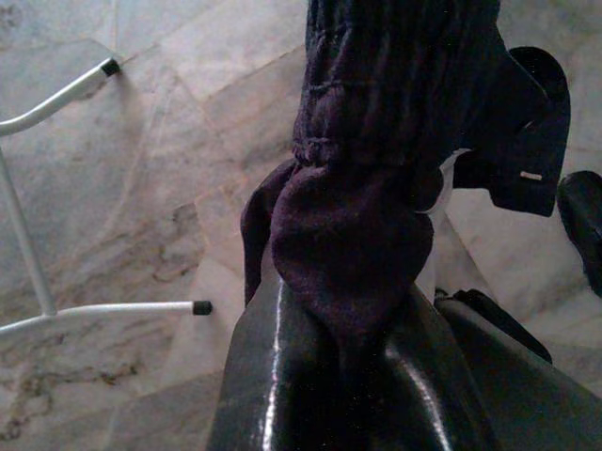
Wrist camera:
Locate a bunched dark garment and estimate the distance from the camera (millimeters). (361, 187), 65mm
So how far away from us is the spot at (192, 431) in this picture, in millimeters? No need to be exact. Approximately 733mm
